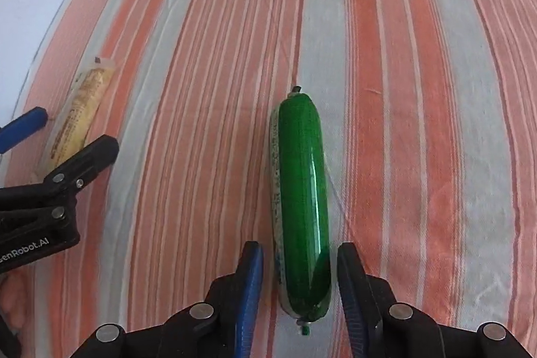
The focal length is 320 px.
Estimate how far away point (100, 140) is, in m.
0.160
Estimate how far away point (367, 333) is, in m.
0.071
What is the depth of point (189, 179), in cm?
15.5
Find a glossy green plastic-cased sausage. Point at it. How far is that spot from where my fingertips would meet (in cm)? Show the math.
Where the fingertips would meet: at (297, 255), depth ~ 12.9 cm
Glossy green plastic-cased sausage: at (298, 162), depth ~ 11.7 cm
Forward = object depth - fingertip depth = 11.7 - 12.9 = -1.2 cm
Right of the fingertips ~ 0.0 cm
Down from the fingertips ~ -3.9 cm
Straight-line distance = sqrt(forward**2 + right**2 + down**2) = sqrt((-1.2)**2 + 0.0**2 + (-3.9)**2) = 4.1 cm
